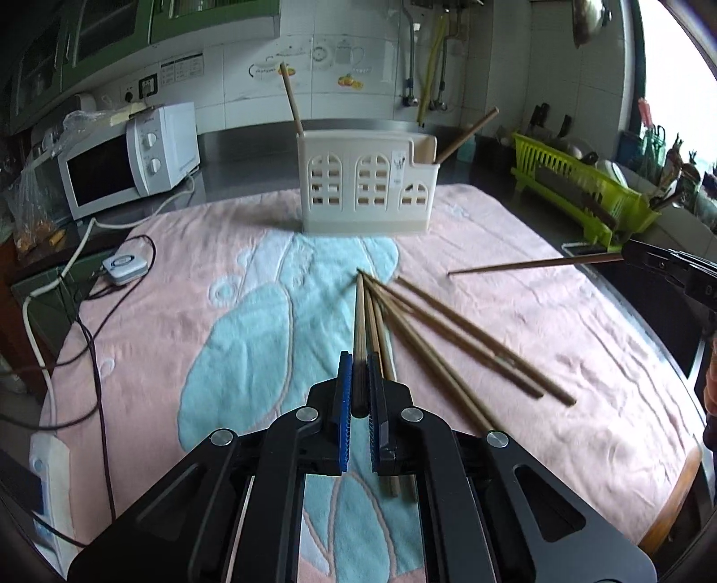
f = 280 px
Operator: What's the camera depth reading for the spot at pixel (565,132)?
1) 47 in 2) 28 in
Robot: 2
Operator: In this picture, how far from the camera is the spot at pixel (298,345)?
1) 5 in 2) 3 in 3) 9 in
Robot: 3
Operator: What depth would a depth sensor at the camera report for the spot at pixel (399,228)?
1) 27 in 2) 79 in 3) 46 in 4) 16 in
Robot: 4
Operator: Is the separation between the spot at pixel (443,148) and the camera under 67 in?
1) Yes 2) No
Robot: 1
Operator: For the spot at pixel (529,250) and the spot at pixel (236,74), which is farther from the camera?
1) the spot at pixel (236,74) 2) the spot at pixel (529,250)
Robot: 1
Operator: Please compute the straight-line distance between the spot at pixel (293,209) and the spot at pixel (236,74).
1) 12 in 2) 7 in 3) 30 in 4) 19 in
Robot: 3
